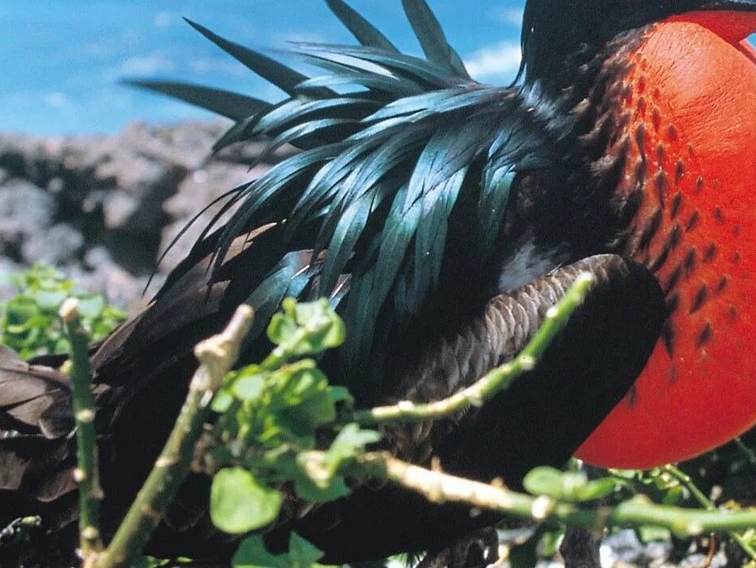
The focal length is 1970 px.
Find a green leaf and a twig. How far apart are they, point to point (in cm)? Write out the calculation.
Green leaf: pixel (242, 501), depth: about 87.5 cm
Twig: pixel (672, 515), depth: about 84.9 cm
Gap across the image: about 18.8 cm
Depth gap = 87.5 - 84.9 = 2.6 cm
Distance = sqrt(gap across the image^2 + depth gap^2) = sqrt(18.8^2 + 2.6^2) = 19.0 cm
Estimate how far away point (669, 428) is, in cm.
119.7
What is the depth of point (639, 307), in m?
1.150
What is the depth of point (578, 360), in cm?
113.7
